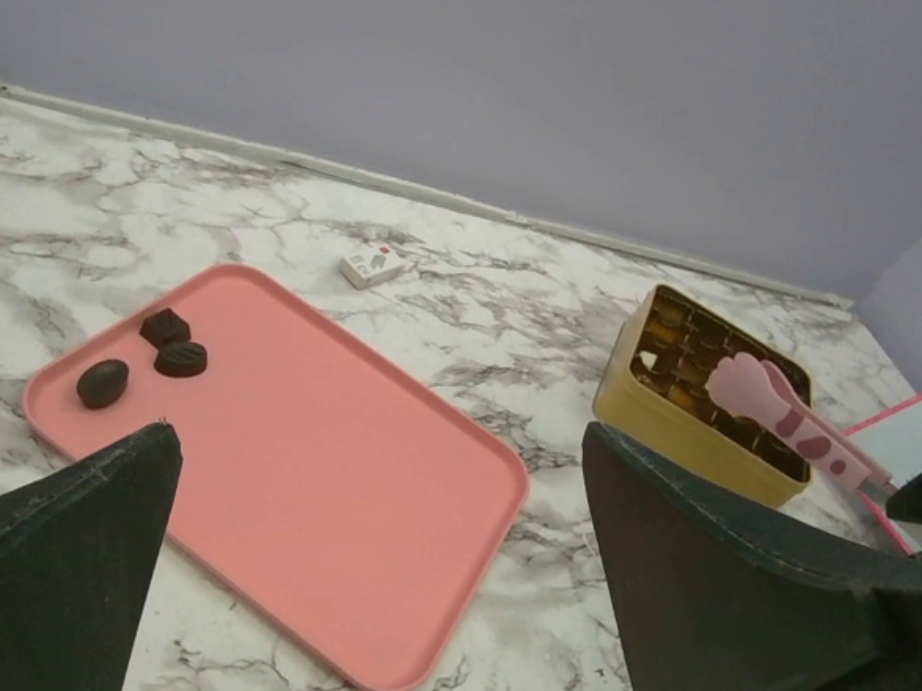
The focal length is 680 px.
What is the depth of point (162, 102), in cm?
68.1
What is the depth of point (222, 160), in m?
0.671
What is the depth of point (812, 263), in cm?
93.4
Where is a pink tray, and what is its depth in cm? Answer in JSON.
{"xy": [352, 489], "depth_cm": 46.7}
